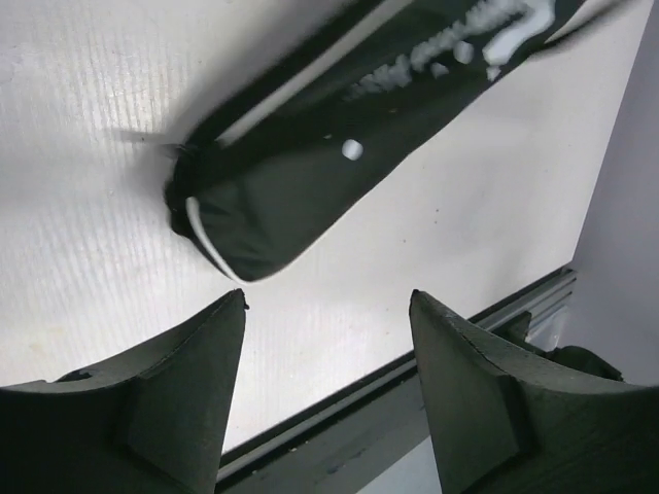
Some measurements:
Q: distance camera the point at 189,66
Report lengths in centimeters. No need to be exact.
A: 20 centimeters
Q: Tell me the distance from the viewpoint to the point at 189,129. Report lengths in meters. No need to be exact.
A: 0.21 meters
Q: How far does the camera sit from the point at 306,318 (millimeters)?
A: 319 millimeters
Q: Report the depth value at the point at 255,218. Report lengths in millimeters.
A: 217 millimeters
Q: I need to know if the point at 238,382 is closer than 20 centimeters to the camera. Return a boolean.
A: false
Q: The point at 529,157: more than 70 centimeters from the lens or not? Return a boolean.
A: false
